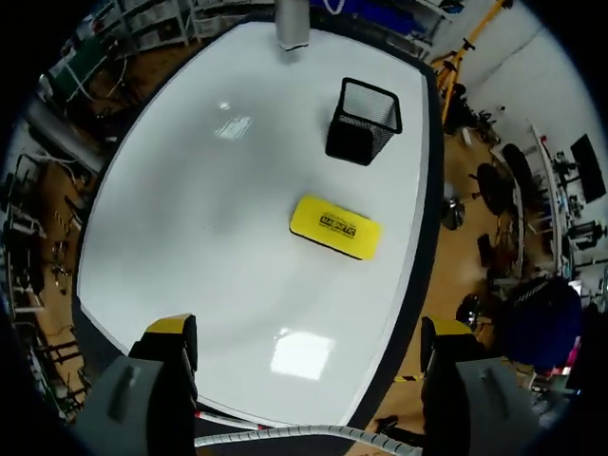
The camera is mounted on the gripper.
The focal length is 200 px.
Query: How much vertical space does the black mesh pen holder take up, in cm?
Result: 9.8 cm
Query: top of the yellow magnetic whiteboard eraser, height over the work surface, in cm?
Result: 2.7 cm
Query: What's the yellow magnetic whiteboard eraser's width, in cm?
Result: 5.0 cm
